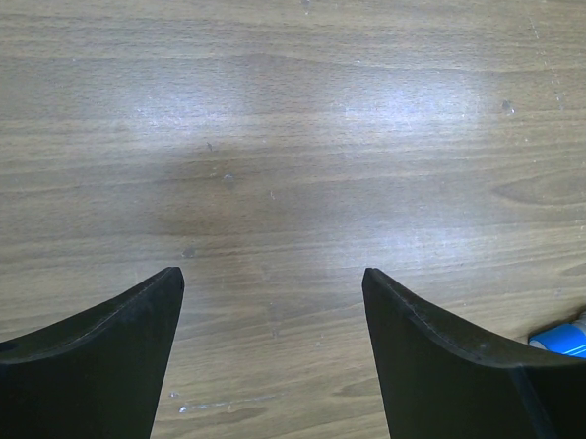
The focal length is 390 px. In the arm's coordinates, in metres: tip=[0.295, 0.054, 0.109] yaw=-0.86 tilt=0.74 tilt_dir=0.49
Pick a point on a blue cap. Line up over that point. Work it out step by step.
Blue cap: pixel (564, 339)
Going straight down, the gripper lands at: (247, 235)
Error right in the image ≈ 0.235 m
Error up in the image ≈ -0.085 m
Image right, in the arm's axes = (cos(yaw), sin(yaw)) = (cos(-0.86), sin(-0.86)) = (0.652, -0.758)
Image up, in the arm's axes = (-sin(yaw), cos(yaw)) = (0.758, 0.652)
Move = error right · image right + error up · image up = 0.235 · (0.652, -0.758) + (-0.085) · (0.758, 0.652) = (0.089, -0.234) m
Target = tip + move = (0.295, 0.054) + (0.089, -0.234) = (0.384, -0.180) m
Length of the move = √(0.089² + (-0.234)²) = 0.250 m
Lined up to begin with (within 0.02 m)? 0.250 ≥ 0.02, so no
